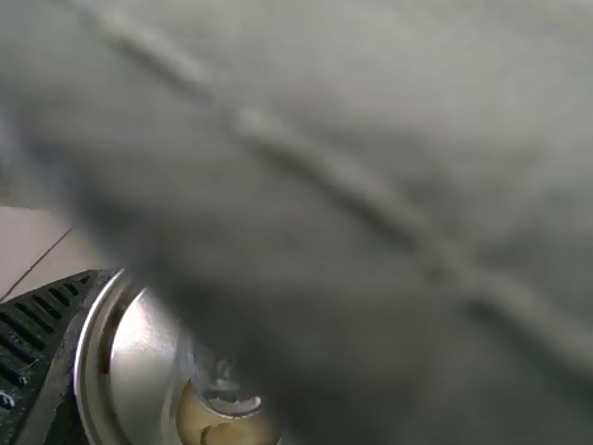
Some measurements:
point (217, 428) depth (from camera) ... 3.4 inches
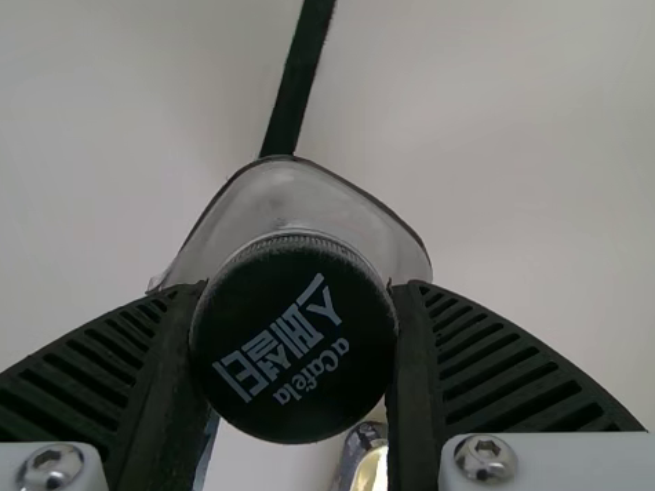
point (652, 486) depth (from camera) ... 2.3 inches
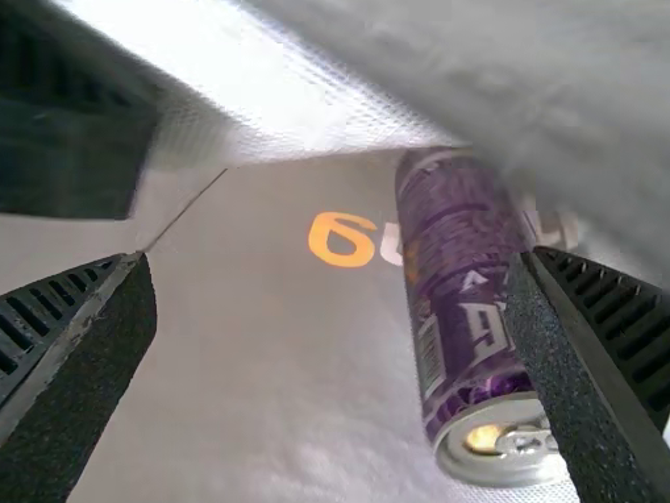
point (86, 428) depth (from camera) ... 3.5 inches
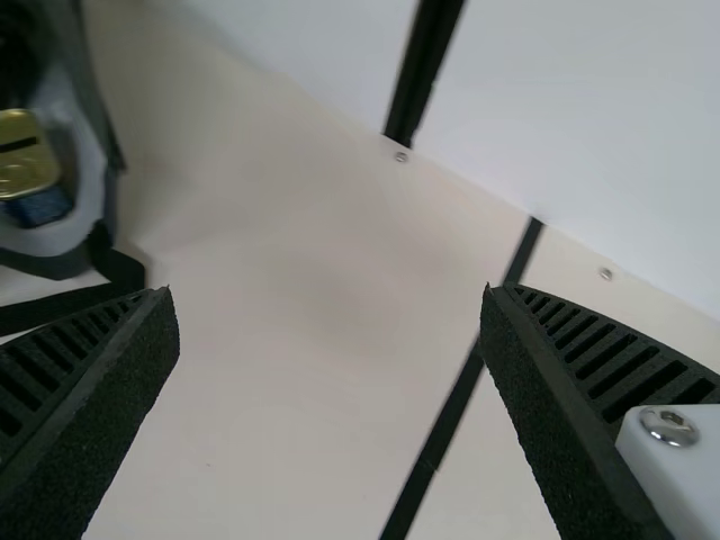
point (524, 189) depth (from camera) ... 18.6 inches
